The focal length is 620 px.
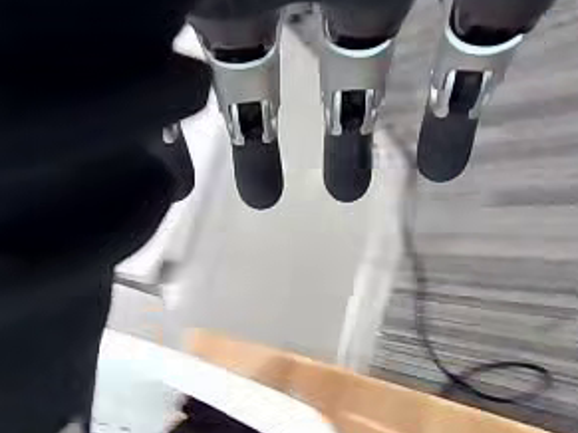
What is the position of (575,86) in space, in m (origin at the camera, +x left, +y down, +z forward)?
(-0.389, -0.173, 0.906)

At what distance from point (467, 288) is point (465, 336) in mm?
71

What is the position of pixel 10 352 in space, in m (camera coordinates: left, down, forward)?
(0.030, 0.014, 0.064)

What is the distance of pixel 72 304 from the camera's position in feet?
0.216

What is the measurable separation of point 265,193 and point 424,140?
45 mm

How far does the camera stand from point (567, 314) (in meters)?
0.793

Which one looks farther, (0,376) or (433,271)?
(433,271)

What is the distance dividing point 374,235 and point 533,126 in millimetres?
289

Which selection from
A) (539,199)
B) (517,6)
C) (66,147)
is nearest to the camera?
(66,147)

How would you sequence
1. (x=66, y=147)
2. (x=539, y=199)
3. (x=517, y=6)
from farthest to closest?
(x=539, y=199) > (x=517, y=6) > (x=66, y=147)

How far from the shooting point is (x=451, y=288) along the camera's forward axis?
3.105 ft

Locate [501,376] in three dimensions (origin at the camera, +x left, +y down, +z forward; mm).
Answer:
(-282, 213, 828)

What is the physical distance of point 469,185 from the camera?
989 mm

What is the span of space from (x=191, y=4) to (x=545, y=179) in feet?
2.950

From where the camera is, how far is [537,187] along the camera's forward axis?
0.893 meters

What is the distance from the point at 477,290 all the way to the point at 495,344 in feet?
0.283

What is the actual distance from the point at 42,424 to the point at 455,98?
11.3cm

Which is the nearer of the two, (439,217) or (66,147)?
(66,147)

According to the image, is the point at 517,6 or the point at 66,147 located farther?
the point at 517,6

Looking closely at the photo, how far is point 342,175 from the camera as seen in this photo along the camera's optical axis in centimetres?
18.6

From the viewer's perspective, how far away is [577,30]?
93.7cm

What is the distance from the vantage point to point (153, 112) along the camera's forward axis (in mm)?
64

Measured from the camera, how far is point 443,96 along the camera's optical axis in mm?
148
